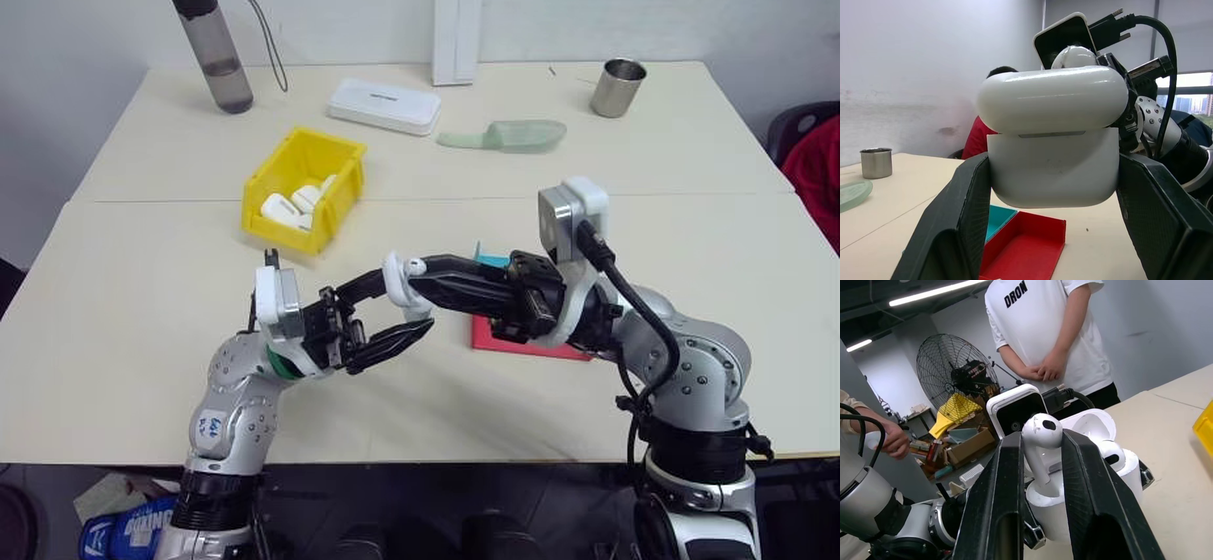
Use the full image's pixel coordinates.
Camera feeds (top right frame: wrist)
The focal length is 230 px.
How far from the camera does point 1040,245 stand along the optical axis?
1.096 feet

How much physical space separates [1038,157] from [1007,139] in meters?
0.014

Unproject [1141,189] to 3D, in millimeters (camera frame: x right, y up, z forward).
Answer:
(38, -16, 73)

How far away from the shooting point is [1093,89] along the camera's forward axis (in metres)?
0.074

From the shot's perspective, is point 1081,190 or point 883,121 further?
point 883,121

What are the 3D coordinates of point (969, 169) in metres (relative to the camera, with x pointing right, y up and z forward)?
(-0.020, -0.010, 0.083)

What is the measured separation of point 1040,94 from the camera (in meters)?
0.075

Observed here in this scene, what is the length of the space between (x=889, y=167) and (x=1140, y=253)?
0.753 m

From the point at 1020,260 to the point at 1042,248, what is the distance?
0.144 ft

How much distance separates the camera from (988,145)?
0.093m

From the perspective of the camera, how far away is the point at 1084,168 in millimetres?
86

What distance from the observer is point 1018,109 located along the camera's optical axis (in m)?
0.077

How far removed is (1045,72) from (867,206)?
1.702 ft

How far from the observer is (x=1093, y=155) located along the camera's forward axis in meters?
0.085

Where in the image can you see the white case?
[1052, 146]

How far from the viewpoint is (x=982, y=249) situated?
7.7cm

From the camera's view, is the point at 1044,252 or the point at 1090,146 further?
the point at 1044,252

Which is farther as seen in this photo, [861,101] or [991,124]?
[861,101]
